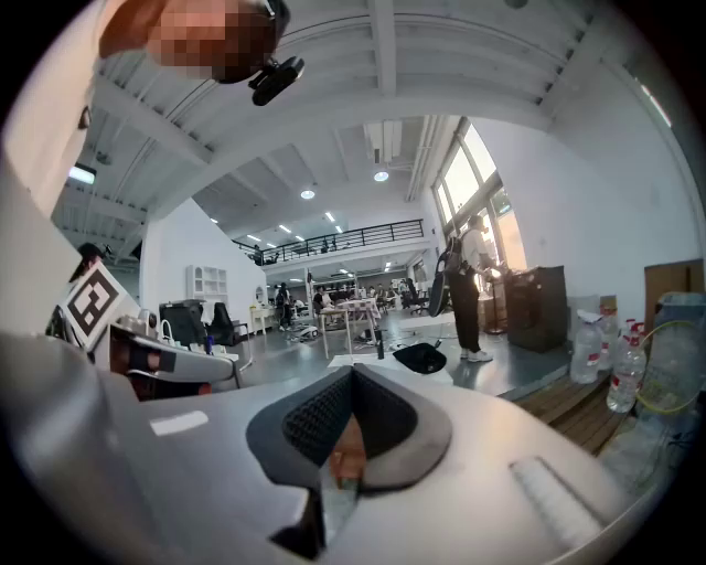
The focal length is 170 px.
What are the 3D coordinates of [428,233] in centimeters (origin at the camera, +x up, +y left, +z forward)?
(200.4, -310.0, 632.2)

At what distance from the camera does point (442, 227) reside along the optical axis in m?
5.411

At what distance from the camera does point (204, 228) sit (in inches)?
124.76

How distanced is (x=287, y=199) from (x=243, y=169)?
243.1cm

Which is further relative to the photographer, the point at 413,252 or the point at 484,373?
the point at 413,252

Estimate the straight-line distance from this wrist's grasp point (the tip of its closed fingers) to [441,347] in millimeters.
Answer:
2460

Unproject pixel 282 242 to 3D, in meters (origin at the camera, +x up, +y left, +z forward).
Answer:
(2.149, 3.699, 8.395)

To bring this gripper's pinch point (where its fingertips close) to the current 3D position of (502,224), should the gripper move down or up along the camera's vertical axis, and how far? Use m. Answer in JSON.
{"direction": "up", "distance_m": 1.229}

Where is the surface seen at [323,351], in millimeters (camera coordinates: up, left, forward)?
(-1172, 487, 2698)

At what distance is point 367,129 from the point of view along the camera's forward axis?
3676 mm

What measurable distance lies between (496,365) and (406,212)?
6.886 m

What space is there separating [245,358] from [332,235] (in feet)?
19.431

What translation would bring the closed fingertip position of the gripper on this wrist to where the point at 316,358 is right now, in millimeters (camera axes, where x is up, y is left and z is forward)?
(-1118, 556, 2323)

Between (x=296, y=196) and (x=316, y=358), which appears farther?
(x=296, y=196)

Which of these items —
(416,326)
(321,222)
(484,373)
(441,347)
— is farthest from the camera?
(321,222)

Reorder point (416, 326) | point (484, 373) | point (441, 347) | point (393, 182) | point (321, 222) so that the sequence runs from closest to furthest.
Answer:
1. point (484, 373)
2. point (441, 347)
3. point (416, 326)
4. point (393, 182)
5. point (321, 222)

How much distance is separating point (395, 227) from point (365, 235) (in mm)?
1328

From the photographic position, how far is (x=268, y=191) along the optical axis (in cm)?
616.5

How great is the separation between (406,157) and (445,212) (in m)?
2.378

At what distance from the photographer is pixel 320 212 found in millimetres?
7056

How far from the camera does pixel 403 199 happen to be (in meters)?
6.867

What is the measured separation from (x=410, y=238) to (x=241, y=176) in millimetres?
7049

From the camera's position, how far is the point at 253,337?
4.297 m

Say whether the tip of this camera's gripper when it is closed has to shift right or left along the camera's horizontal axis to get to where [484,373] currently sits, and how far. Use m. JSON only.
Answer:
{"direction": "right", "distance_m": 1.241}

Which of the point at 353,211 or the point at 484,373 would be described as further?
the point at 353,211

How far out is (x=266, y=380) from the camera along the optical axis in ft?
5.747

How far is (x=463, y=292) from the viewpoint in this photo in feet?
4.951
